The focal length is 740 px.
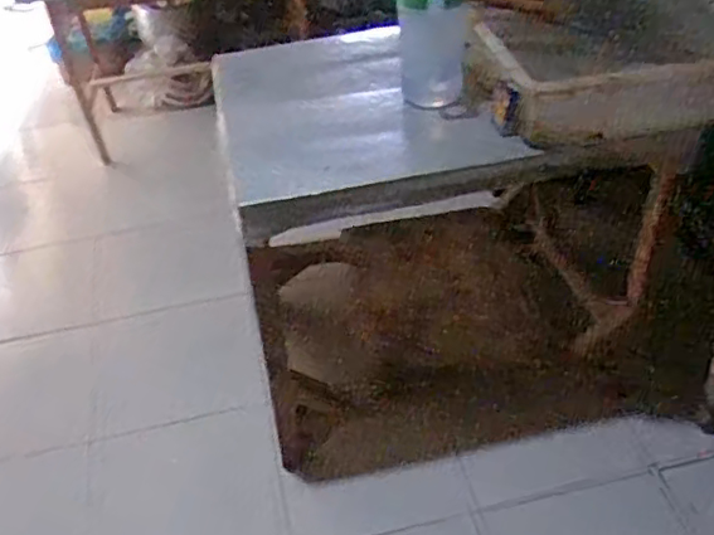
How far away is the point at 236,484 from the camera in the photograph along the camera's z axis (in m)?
1.649

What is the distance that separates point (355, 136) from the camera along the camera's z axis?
142.5 centimetres

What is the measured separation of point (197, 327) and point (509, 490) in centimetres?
90.9

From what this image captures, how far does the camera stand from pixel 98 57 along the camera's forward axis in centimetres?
263.8

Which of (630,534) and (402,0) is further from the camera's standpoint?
(630,534)

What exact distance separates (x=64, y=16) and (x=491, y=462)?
2052 millimetres

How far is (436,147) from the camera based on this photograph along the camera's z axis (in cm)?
147.7

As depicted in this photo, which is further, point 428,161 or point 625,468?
point 625,468

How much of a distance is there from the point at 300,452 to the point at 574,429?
649 millimetres

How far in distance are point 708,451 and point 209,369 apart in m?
1.237

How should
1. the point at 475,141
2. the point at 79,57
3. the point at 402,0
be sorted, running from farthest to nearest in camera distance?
the point at 79,57 > the point at 475,141 > the point at 402,0

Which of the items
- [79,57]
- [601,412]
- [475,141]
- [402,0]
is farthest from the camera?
[79,57]

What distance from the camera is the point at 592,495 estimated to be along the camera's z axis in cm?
175.8

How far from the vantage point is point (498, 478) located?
5.621 feet

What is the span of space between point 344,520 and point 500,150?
2.850 ft

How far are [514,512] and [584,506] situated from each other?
0.182m

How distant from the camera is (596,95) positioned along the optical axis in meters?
1.299

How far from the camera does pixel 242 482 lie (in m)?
1.649

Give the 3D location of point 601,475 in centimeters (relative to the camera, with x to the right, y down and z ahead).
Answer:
(57.1, 48.6, 176.4)

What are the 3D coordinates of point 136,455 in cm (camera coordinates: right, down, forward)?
(-49.0, 41.6, 163.4)

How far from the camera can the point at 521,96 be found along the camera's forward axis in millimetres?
1294

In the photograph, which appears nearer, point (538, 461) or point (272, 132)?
point (272, 132)

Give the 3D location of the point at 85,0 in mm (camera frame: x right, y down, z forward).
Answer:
(-941, -923, 2486)
